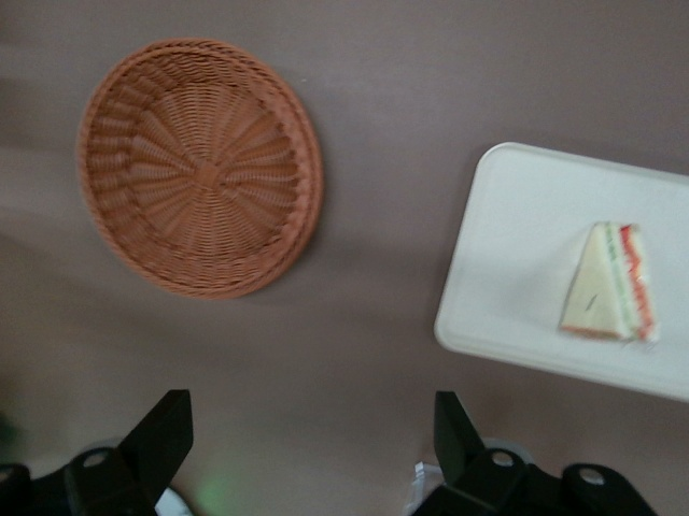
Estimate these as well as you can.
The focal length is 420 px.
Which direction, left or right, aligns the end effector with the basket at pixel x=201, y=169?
left
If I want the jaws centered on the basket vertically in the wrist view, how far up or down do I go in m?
0.109 metres up
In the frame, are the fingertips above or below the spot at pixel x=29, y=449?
above
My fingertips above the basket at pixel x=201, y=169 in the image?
no
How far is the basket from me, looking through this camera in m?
about 0.516 metres
